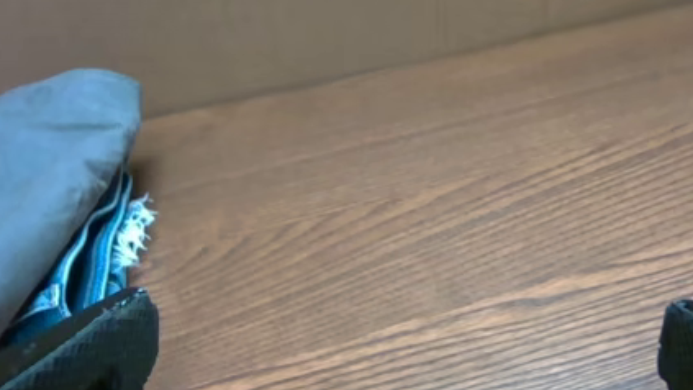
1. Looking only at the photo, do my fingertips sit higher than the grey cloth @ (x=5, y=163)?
no
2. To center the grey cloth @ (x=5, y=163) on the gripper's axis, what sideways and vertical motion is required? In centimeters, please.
left: 28.5 centimeters / down: 11.0 centimeters
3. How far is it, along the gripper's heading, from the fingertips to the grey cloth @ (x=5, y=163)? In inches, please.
roughly 9.8 inches
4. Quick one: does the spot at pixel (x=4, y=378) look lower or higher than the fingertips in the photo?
lower
